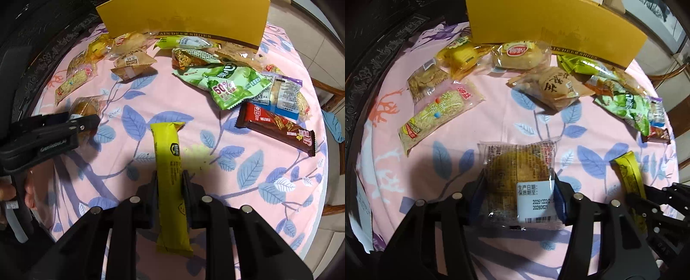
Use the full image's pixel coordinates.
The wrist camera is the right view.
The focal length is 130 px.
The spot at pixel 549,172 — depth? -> The camera is 3.9 inches from the spot at pixel 549,172.
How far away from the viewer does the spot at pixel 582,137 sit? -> The camera is 5.7 inches from the spot at pixel 582,137.
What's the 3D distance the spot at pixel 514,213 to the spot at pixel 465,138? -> I'd say 3.7 inches.
